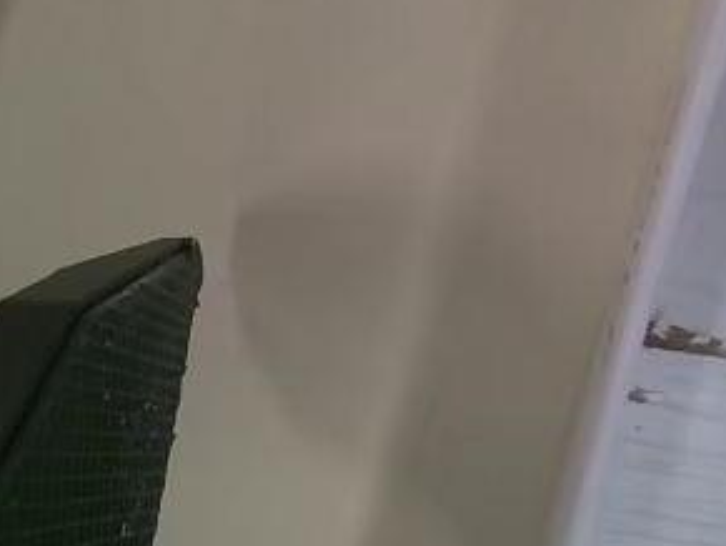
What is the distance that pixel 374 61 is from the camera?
0.115 m

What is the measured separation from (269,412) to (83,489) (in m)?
0.048

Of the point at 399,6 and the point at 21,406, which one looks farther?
the point at 399,6

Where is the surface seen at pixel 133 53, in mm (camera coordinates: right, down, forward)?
(-27, -26, 118)

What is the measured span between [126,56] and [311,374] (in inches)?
1.71

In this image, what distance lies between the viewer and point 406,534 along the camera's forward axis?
0.120 metres

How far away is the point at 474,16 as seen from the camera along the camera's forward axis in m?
0.114

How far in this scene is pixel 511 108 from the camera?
0.114 metres

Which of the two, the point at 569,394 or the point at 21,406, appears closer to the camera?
the point at 21,406

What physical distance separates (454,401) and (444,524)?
15 millimetres

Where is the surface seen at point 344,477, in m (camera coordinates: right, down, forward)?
(-0.002, 0.024, 0.121)

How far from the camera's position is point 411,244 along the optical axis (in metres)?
0.117

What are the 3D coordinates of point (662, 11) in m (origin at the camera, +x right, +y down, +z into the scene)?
(0.034, -0.030, 0.109)

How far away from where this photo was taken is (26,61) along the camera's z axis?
0.390ft

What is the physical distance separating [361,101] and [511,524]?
0.171 feet

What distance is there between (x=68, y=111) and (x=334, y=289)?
0.038 m

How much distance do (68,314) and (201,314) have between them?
45 millimetres

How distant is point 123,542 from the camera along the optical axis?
8.2 cm

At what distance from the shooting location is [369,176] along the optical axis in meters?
0.116

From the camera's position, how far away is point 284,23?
0.116 metres
